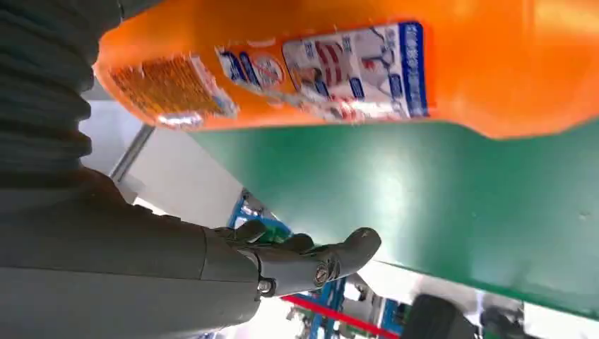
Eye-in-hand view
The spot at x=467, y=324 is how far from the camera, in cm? It's roughly 80.2 cm from the lens.
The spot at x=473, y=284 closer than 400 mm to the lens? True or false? False
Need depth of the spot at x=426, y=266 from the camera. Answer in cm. 51.7 cm, roughly.
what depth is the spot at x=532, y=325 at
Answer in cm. Looks like 51.1 cm.
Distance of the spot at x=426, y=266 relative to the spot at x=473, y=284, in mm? Somewhere around 92 mm.
